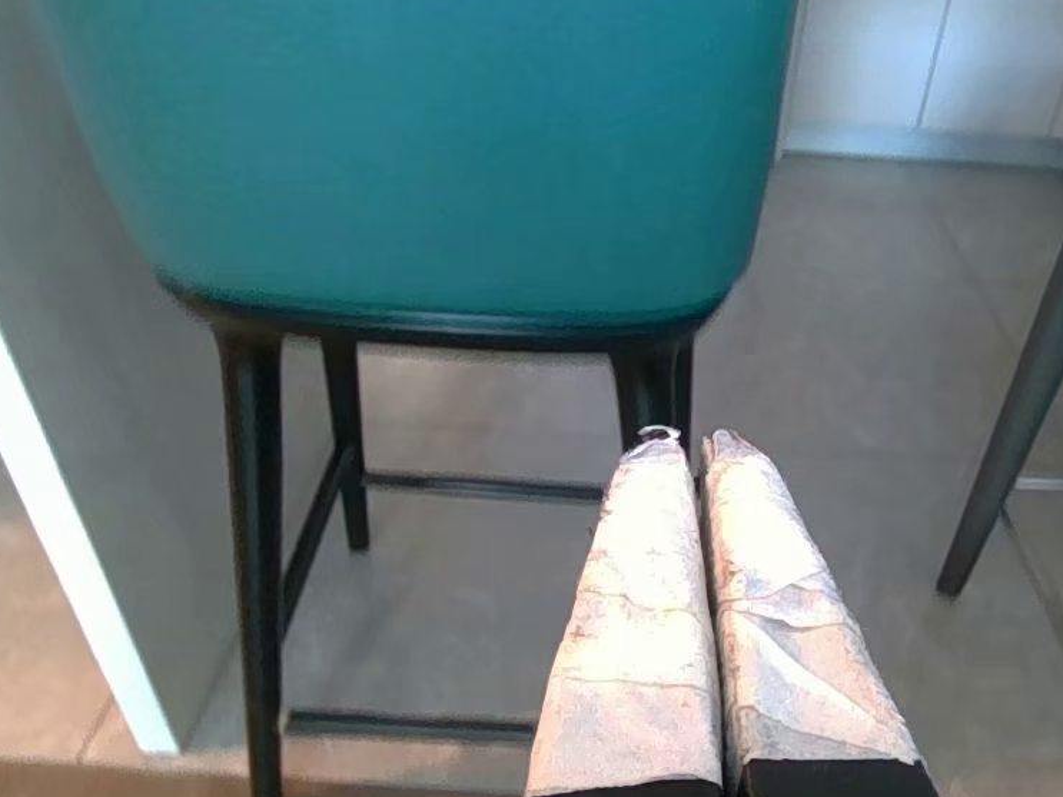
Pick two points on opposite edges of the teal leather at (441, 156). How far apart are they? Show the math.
Actual size ≈ 35.2 cm
Endpoints: (93, 156), (771, 156)
Apparent size = 771 − 93 = 678 px
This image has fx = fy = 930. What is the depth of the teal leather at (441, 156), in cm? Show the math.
Distance = focal length × actual size ÷ apparent size = 930 × 35.2 ÷ 678 = 48.3 cm
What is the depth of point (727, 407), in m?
1.452
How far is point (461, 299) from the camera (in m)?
0.513
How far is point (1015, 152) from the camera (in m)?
2.291
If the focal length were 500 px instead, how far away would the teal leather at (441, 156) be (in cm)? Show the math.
Distance = focal length × actual size ÷ apparent size = 500 × 35.2 ÷ 678 = 26.0 cm
